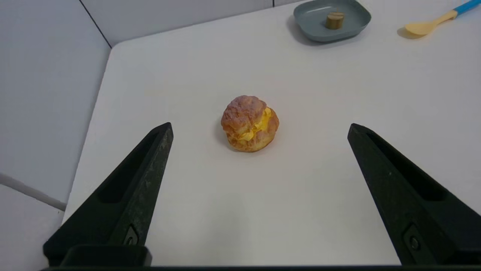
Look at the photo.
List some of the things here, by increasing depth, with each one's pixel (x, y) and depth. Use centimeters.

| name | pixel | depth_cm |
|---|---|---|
| brown cylindrical object | [334, 20] | 46.1 |
| gray square plate | [310, 16] | 51.0 |

